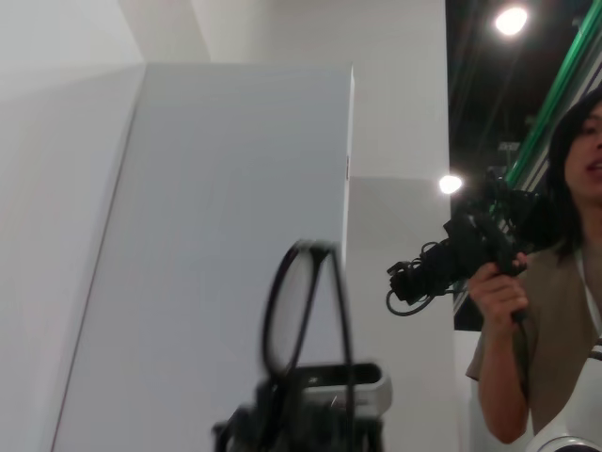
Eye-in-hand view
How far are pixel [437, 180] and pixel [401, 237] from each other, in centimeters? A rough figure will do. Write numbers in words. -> Twenty-eight centimetres.
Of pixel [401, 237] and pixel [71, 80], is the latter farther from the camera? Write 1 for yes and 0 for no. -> 0
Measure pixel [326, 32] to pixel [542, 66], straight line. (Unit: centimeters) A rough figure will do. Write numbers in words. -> Two hundred twenty-five centimetres.
